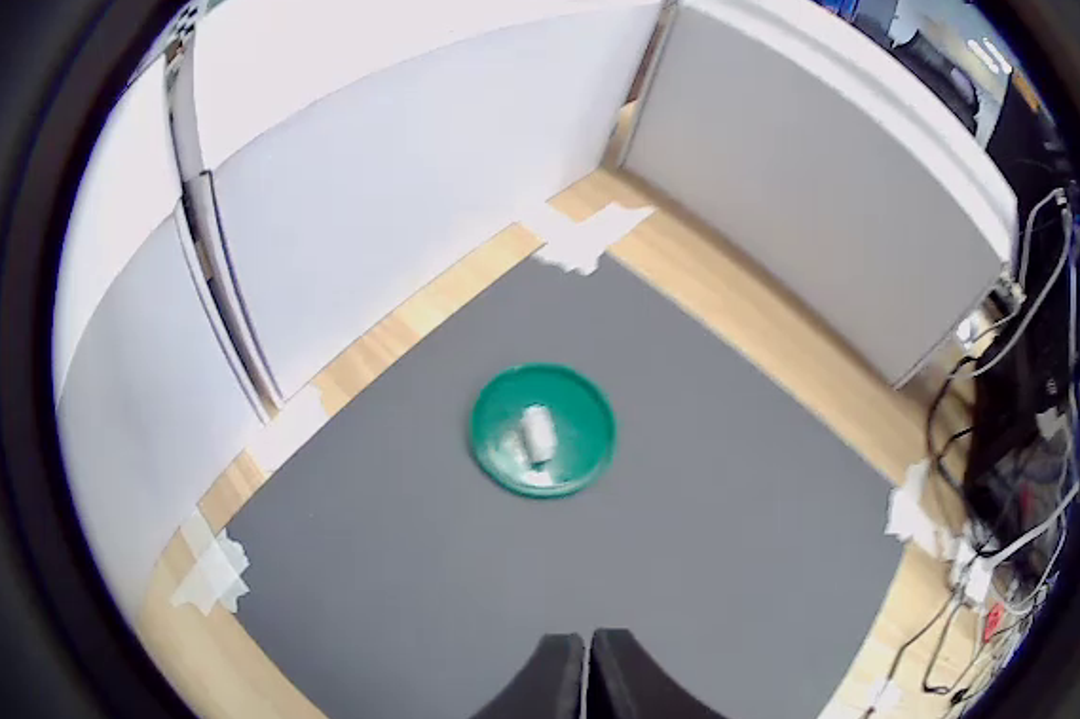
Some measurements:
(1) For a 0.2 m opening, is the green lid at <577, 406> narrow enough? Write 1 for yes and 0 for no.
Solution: 1
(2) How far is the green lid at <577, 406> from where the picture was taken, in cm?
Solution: Approx. 32.9 cm
